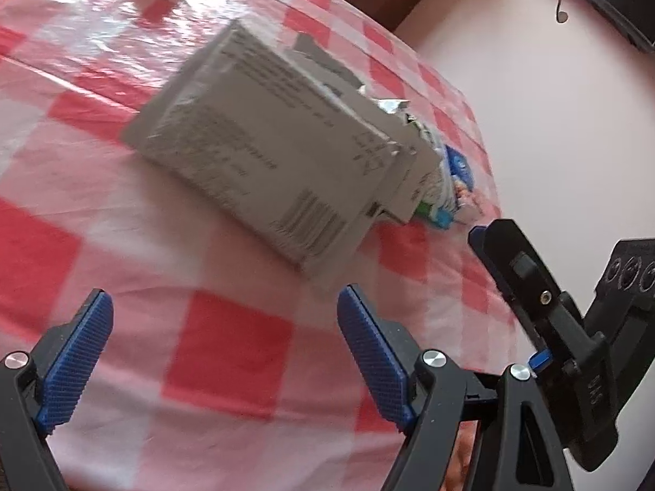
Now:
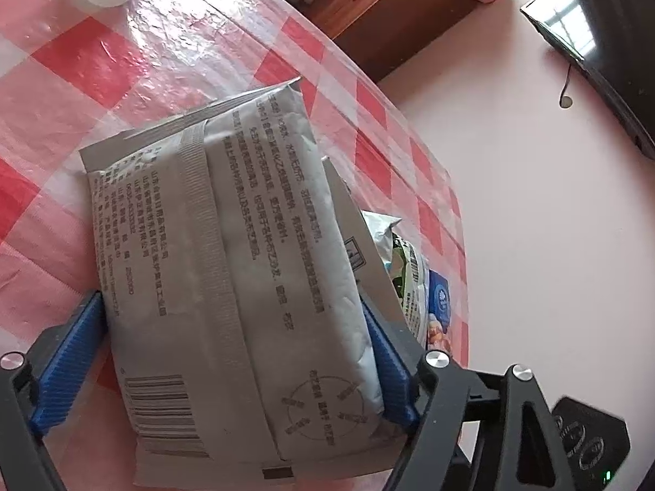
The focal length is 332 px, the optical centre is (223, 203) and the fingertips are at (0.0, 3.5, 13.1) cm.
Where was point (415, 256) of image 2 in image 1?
[428, 128]
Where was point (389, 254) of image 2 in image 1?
[401, 125]
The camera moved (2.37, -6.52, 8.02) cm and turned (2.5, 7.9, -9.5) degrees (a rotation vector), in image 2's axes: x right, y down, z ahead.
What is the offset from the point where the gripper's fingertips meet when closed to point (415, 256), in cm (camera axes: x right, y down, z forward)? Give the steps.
In image 1: (428, 128)
Lens distortion: too large to triangulate
Estimated depth ≈ 20.4 cm
Right of the camera ≈ 13.5 cm
Down from the camera ≈ 3.7 cm
From the fingertips = (right, down, depth) - fingertips = (13.5, 3.7, 20.4) - (0.0, 3.5, 13.1) = (13.5, 0.2, 7.3) cm
Between the fingers? no
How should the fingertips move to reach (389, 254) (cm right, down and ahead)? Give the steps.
In image 1: (401, 125)
Lens distortion: too large to triangulate
Estimated depth ≈ 17.8 cm
Right of the camera ≈ 9.8 cm
Down from the camera ≈ 3.0 cm
From the fingertips = (right, down, depth) - fingertips = (9.8, 3.0, 17.8) - (0.0, 3.5, 13.1) = (9.8, -0.5, 4.7) cm
Between the fingers? no
